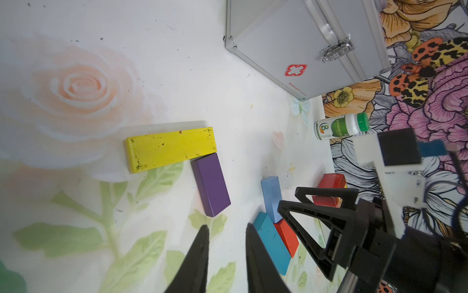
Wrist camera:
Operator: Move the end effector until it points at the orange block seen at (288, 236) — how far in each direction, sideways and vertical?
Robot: right: 9.7cm; down: 16.0cm
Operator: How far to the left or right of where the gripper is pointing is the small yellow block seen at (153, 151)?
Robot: left: 6.8cm
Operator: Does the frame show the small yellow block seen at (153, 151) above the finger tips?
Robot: yes
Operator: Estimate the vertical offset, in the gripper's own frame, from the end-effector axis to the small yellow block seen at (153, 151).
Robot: up: 1.4cm
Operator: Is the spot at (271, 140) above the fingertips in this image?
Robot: yes
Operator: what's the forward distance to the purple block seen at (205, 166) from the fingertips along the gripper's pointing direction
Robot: 8.9cm
